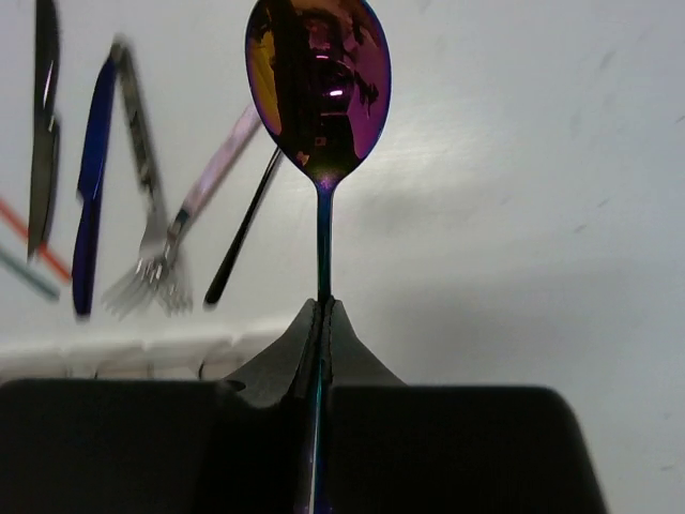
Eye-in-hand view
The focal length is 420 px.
- What is the distance between the camera and point (192, 348)?
A: 1.456 m
B: 3.041 m
C: 0.334 m
D: 0.697 m
- C
- Could you estimate how far point (307, 195) is from the camera?
A: 0.485 m
B: 0.308 m
- B
- what is distance between point (192, 348) and point (365, 371)
A: 0.283 m
B: 0.138 m
- A
- How much distance separates the camera from point (473, 72)?
A: 0.113 m
B: 0.280 m
C: 0.441 m
D: 0.178 m
- B
- So which is further, point (333, 55) or point (365, 371)?
A: point (365, 371)
B: point (333, 55)
- B
- Based on this photo, what's the distance between point (333, 55) and point (667, 402)?
A: 0.068 m
B: 0.188 m
C: 0.113 m
D: 0.313 m
- D
- distance point (307, 195) and point (177, 59)
A: 0.074 m
B: 0.144 m
- B
